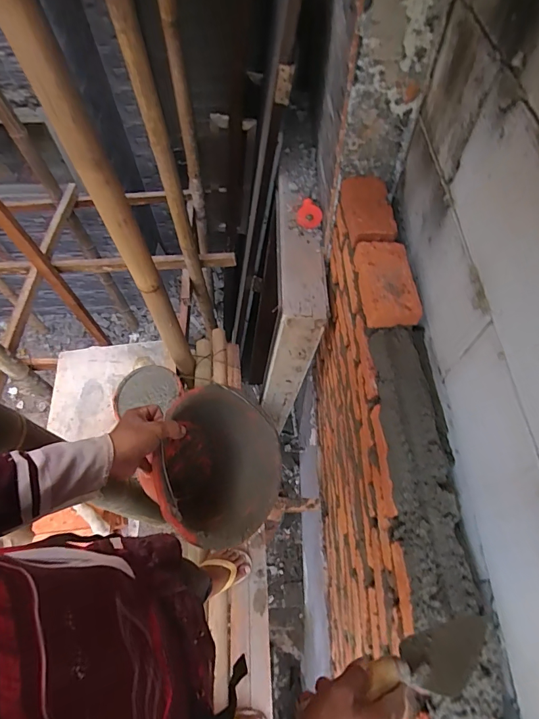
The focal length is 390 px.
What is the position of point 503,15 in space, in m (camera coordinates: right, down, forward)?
(0.329, -0.483, 0.549)

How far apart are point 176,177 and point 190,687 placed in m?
1.486

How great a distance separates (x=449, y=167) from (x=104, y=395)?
1468 millimetres

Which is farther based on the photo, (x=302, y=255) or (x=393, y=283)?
(x=302, y=255)

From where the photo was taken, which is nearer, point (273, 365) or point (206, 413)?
point (206, 413)

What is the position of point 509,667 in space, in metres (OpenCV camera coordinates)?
(0.338, 0.433, 0.550)

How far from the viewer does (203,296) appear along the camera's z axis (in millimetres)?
2172

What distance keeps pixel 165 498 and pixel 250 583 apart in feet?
2.887

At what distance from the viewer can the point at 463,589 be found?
579 millimetres

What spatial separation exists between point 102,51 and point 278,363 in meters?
2.027

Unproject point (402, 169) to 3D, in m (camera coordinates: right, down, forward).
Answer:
(0.333, -0.476, 0.977)

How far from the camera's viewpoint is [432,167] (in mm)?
805

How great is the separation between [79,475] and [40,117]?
7.705ft

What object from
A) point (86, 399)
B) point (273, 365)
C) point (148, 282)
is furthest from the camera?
point (86, 399)

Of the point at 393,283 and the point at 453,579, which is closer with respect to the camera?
the point at 453,579

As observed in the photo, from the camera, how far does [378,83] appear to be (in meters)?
0.808

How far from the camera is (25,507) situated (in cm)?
41.8

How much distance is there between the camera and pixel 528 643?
51.7 cm

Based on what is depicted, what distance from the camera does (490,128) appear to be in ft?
1.922

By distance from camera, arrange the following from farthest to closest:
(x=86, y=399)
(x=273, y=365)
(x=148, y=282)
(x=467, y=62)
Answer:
(x=86, y=399) > (x=273, y=365) > (x=148, y=282) > (x=467, y=62)

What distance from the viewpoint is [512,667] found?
21.49 inches

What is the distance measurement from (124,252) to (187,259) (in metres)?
0.875

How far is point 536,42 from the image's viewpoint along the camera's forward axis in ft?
1.580
